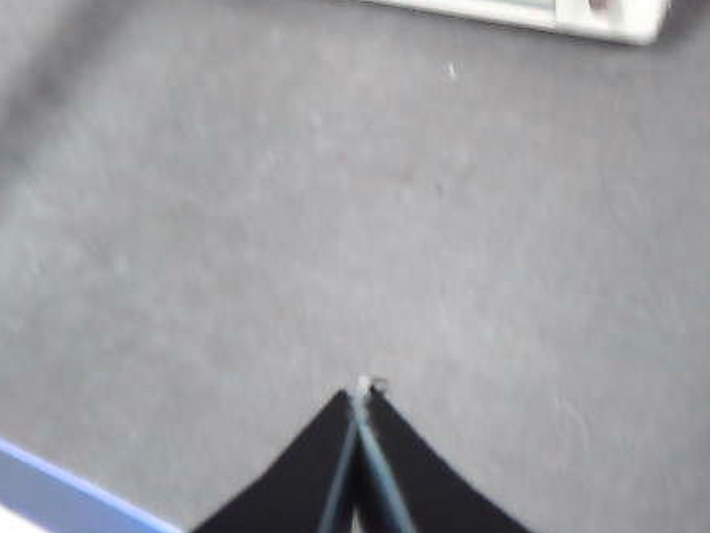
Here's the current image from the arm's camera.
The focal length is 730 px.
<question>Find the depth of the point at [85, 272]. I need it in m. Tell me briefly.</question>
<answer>About 0.510 m.</answer>
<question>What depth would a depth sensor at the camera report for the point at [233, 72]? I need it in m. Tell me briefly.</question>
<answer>I'd estimate 0.570 m.</answer>
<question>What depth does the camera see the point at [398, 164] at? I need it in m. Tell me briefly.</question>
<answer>Approximately 0.495 m.</answer>
